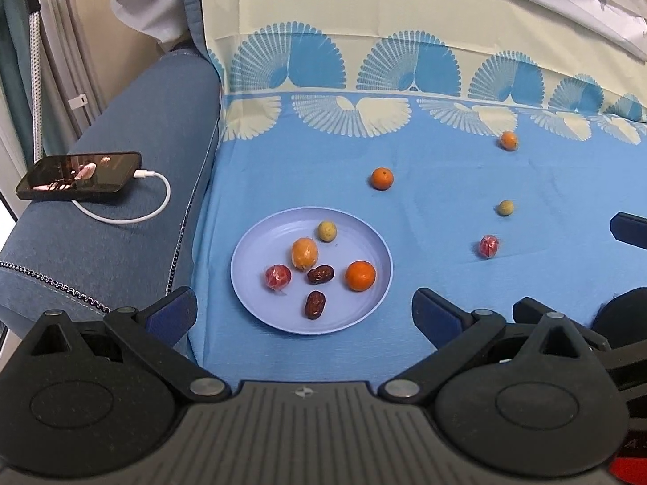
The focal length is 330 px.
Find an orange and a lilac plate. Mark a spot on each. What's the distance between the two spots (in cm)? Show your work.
Orange: pixel (360, 275), depth: about 39.1 cm
Lilac plate: pixel (266, 245), depth: about 45.4 cm
Offset in the image plane: about 12.4 cm
Depth offset = 45.4 - 39.1 = 6.3 cm
Total distance = sqrt(offset in the image plane^2 + depth offset^2) = sqrt(12.4^2 + 6.3^2) = 13.9 cm
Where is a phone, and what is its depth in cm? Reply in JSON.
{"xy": [72, 177], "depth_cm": 31.0}
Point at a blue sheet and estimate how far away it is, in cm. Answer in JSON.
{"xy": [560, 255], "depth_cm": 41.3}
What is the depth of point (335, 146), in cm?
65.0
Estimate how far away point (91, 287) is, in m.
0.25
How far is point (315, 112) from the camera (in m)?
0.73
